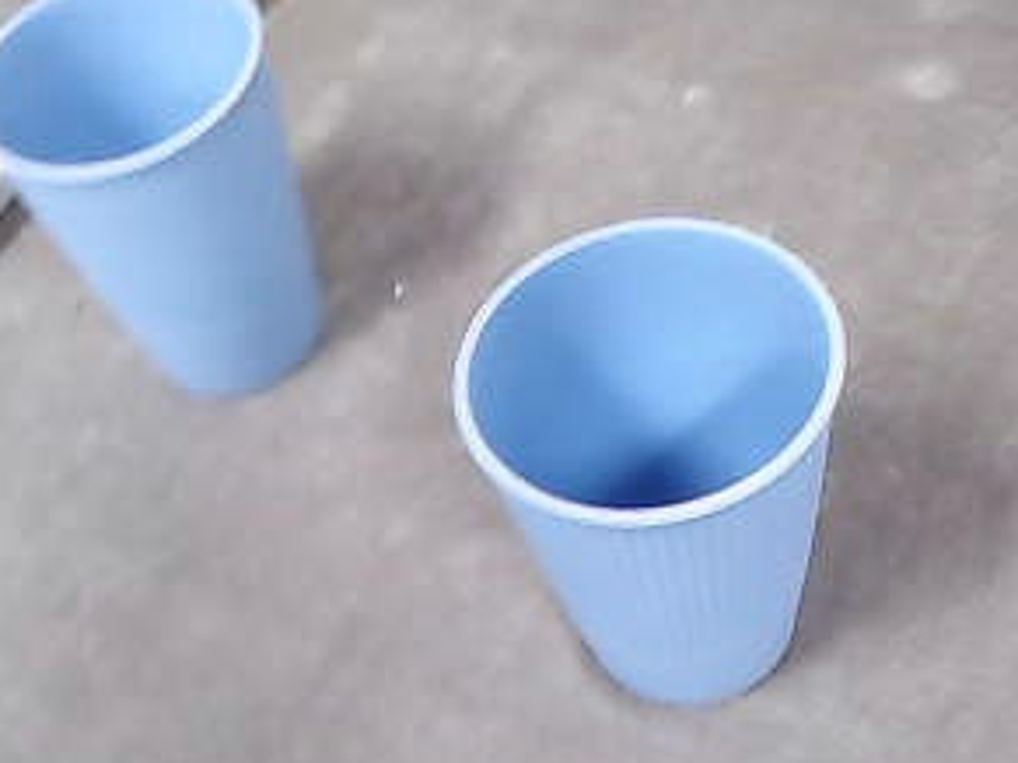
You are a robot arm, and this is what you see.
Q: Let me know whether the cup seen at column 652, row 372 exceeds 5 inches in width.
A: No.
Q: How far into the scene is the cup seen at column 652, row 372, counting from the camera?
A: I'd say 39.1 centimeters.
